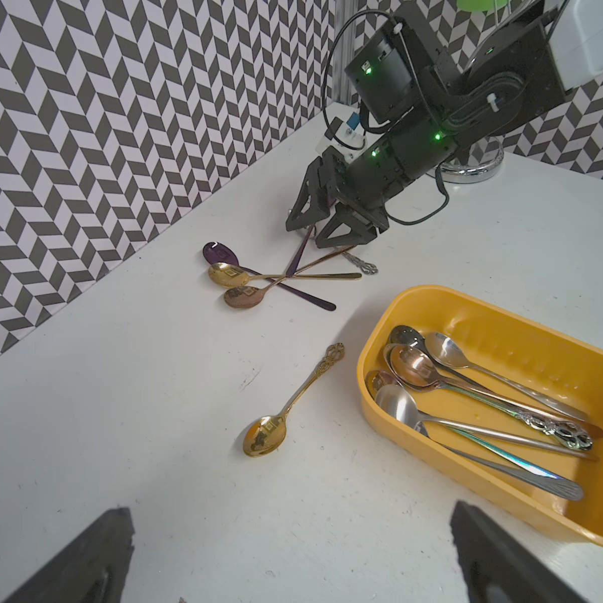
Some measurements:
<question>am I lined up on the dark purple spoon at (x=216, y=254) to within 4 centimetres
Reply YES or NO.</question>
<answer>NO.</answer>
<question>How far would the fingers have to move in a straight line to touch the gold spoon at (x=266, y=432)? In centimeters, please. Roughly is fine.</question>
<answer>~25 centimetres.</answer>
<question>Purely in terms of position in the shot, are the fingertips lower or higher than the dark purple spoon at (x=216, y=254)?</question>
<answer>Lower.</answer>
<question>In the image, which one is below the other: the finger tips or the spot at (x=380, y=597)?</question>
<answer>The spot at (x=380, y=597).</answer>
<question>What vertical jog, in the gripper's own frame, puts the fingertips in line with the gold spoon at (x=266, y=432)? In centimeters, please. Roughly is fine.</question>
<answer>Down: 16 centimetres.</answer>
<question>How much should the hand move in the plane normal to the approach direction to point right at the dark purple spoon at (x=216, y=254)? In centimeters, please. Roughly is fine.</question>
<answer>Left: 7 centimetres and down: 6 centimetres.</answer>
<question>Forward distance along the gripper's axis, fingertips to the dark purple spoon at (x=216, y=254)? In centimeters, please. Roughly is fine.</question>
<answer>~42 centimetres.</answer>
